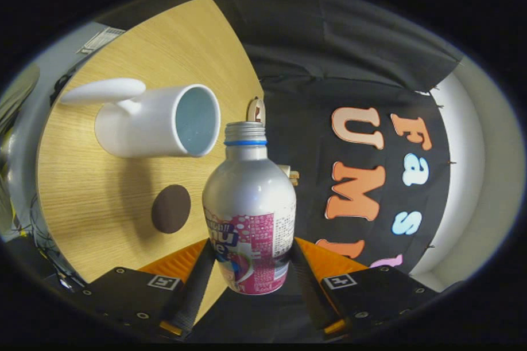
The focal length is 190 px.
The distance between the lens and the dark round coaster near (170, 208) is 0.268 metres.
The distance between the lens and the white cup near (159, 119) is 0.123 metres.
The distance between the lens and the silver bottle near (249, 202) is 0.107 metres.
The distance between the lens and the wooden table near (104, 202) is 0.143 metres.
